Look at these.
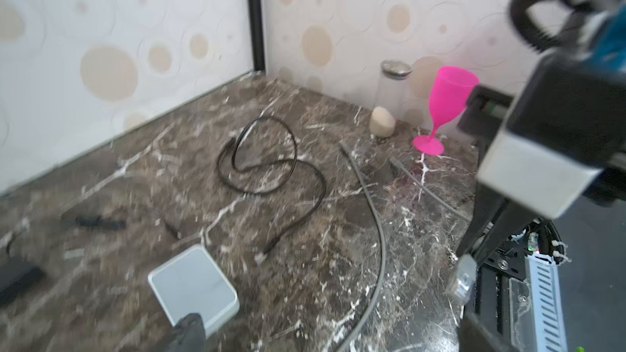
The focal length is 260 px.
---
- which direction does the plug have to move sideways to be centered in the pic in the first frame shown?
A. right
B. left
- B
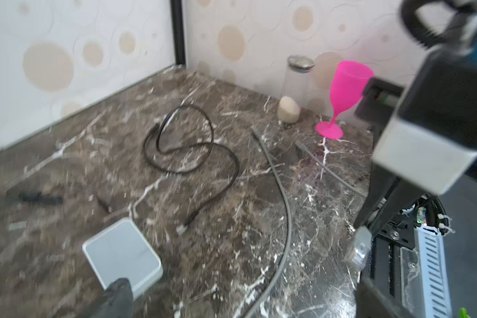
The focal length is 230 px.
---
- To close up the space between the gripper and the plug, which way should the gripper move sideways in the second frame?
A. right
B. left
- A
